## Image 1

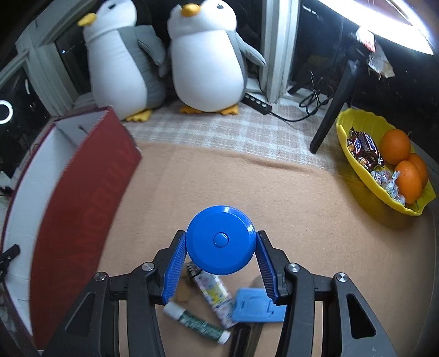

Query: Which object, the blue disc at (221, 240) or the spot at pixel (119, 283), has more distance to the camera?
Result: The blue disc at (221, 240)
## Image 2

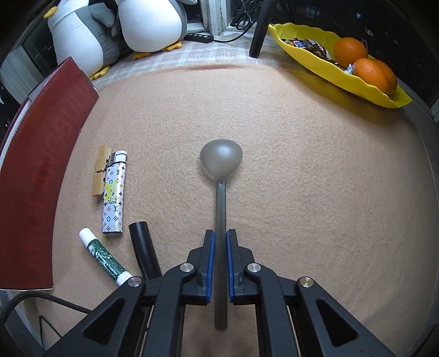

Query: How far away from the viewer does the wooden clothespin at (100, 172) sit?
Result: 0.141m
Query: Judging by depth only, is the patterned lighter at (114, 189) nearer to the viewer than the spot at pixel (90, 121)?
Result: Yes
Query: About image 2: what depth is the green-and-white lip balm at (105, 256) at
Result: 0.113m
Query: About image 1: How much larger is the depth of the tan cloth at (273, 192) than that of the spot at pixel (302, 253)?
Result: 0.037m
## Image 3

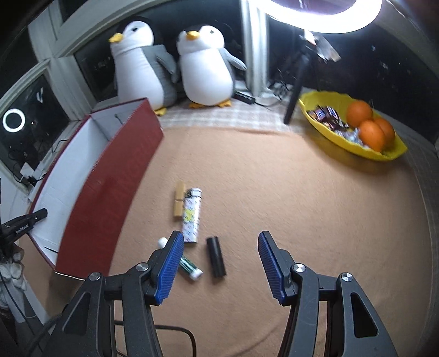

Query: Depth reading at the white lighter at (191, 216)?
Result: 0.228m
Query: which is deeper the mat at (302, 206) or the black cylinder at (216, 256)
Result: The mat
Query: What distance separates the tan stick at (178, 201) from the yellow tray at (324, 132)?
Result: 0.279m
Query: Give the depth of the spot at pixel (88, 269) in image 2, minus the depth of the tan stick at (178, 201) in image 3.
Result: -0.119m
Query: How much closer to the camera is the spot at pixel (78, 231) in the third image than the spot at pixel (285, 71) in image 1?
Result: 0.085m
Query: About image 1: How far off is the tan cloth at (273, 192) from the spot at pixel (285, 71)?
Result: 0.228m
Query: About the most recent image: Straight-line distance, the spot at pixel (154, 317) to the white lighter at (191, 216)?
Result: 0.156m
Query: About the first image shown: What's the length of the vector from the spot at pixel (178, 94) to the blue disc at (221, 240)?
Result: 0.260m
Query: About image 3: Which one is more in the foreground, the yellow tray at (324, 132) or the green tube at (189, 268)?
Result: The green tube
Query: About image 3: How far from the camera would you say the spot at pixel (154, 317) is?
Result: 0.165m
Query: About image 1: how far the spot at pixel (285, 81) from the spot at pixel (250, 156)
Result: 0.185m
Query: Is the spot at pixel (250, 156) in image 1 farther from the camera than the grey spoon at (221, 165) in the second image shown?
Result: Yes
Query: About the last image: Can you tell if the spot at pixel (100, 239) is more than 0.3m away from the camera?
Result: No
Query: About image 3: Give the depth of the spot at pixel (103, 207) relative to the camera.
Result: 0.196m
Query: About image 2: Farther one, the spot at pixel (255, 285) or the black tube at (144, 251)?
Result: The black tube at (144, 251)
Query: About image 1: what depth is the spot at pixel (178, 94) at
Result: 0.254m
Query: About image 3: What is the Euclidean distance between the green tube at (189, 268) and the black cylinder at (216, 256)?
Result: 0.036m
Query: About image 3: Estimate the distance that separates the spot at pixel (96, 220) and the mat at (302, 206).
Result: 0.291m
